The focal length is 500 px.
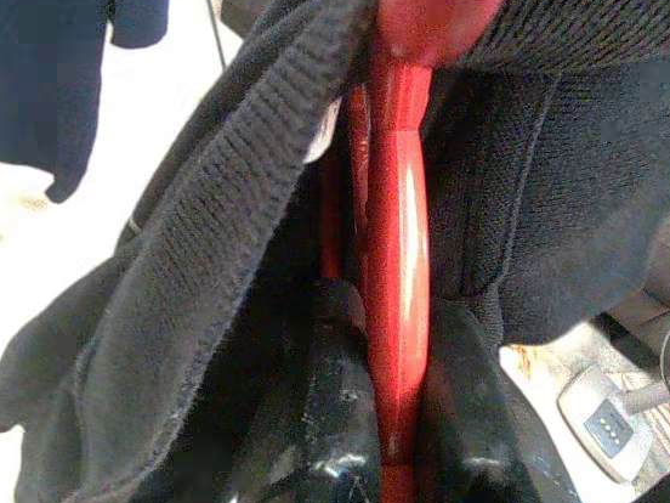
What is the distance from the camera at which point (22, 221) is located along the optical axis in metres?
0.828

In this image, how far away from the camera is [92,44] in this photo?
55.1cm

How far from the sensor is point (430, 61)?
6.1cm

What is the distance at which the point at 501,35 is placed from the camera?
62 millimetres

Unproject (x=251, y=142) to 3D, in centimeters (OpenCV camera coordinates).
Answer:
(-1.1, -1.4, 6.3)

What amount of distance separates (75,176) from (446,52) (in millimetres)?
759

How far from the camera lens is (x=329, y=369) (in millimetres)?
64

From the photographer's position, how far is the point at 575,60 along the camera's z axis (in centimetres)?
6.7

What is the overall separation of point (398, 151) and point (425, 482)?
4.3 centimetres

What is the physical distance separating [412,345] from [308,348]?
0.046 feet

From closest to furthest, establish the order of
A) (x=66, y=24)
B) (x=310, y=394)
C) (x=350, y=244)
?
1. (x=310, y=394)
2. (x=350, y=244)
3. (x=66, y=24)

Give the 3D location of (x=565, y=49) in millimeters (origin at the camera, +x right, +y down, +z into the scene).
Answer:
(30, -26, 65)

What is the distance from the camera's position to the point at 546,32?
0.061m

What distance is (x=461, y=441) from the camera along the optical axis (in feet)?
0.187

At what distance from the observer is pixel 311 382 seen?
62mm

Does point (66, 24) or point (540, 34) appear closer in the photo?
point (540, 34)

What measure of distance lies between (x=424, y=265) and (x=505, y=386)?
0.74 inches

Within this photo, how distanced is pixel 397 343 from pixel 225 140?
0.036 metres

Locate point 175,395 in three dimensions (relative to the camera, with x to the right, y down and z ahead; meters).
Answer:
(-0.023, 0.021, 0.070)

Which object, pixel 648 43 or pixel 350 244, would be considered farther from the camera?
pixel 350 244

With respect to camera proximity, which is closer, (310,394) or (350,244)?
(310,394)

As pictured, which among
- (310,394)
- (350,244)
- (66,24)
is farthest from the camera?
(66,24)

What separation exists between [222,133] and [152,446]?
0.161ft
